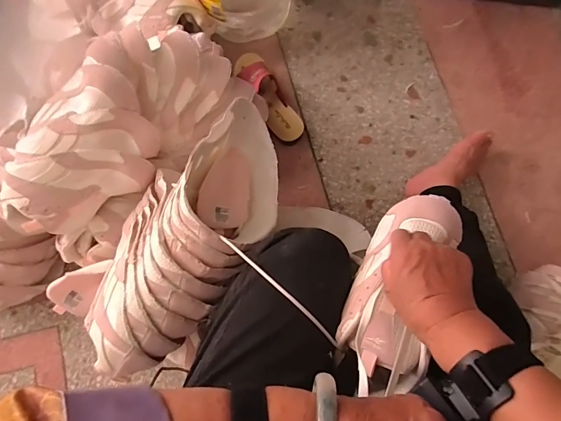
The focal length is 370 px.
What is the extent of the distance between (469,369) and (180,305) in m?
0.367

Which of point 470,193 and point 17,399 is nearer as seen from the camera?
point 17,399

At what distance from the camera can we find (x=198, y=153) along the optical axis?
50.7 centimetres

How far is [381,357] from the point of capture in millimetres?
383

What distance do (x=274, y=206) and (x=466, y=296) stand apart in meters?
0.321

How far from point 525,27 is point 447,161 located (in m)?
0.440

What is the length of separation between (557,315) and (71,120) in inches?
31.62

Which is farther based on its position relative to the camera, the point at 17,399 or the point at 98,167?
the point at 98,167

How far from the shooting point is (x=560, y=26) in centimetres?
85.6

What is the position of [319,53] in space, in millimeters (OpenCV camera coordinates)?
(89, -360, 856)

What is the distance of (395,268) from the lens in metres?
0.342

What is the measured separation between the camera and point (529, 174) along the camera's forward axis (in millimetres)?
795

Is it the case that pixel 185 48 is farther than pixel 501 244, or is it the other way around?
pixel 501 244

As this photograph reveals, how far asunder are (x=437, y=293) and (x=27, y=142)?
1.964 ft

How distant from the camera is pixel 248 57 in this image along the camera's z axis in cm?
83.7

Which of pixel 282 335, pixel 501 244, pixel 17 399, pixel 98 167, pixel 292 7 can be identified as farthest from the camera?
pixel 292 7

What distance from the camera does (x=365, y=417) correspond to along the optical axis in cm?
23.0

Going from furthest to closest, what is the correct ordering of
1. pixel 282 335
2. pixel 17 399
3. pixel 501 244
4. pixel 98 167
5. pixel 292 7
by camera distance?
pixel 292 7 > pixel 501 244 > pixel 98 167 > pixel 282 335 > pixel 17 399

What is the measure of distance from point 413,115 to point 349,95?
149mm

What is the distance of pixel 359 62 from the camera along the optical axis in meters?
0.856

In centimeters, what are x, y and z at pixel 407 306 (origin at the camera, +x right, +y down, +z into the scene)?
(11.2, 8.4, 33.0)

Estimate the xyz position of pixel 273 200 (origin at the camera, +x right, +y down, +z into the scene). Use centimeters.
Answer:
(-1.0, -1.6, 58.6)

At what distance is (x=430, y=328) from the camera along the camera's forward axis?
1.017 feet
